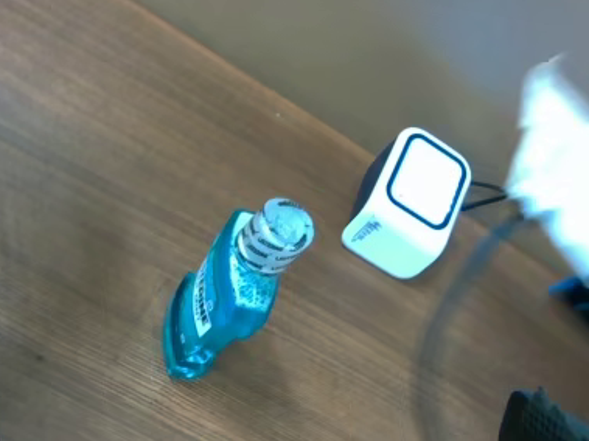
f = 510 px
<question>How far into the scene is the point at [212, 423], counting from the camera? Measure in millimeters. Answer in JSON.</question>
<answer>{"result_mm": 360}</answer>
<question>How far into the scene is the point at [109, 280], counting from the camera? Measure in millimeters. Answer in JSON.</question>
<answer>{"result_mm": 379}</answer>
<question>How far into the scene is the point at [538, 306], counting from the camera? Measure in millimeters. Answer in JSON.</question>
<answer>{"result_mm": 610}</answer>
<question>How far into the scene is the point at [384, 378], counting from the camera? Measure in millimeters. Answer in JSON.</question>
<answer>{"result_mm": 453}</answer>
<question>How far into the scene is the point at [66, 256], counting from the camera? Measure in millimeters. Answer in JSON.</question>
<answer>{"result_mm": 372}</answer>
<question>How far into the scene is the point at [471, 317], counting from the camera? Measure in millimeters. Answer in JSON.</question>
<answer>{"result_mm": 548}</answer>
